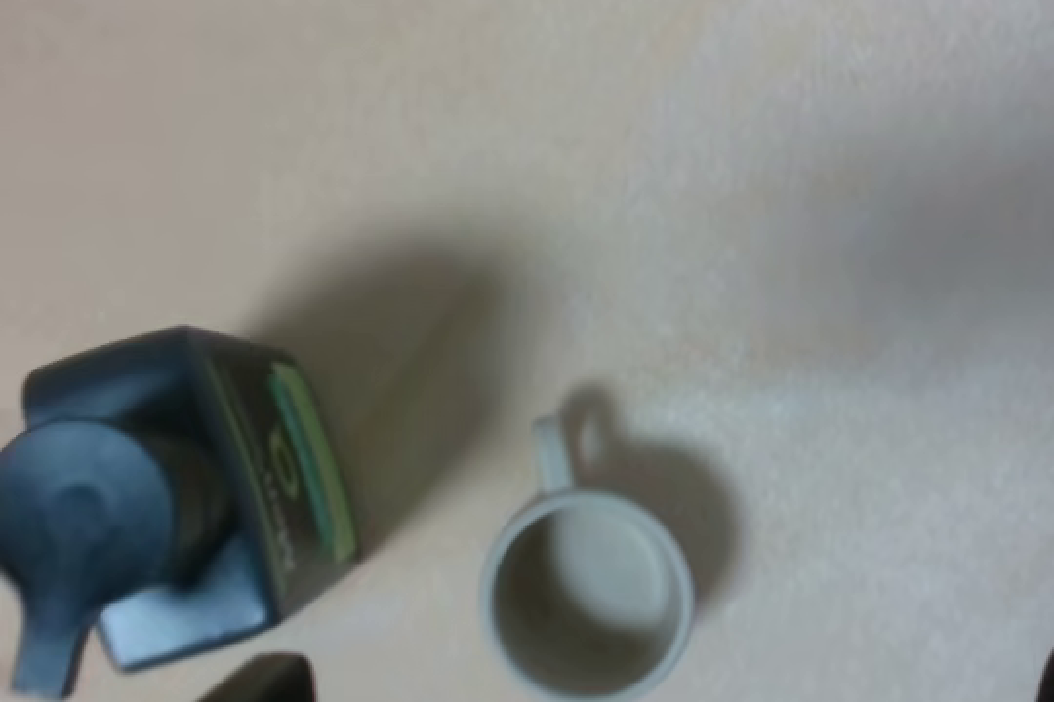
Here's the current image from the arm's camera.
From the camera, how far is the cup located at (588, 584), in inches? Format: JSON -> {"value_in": 13.1}
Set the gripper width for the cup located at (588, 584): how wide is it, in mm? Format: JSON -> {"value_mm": 56}
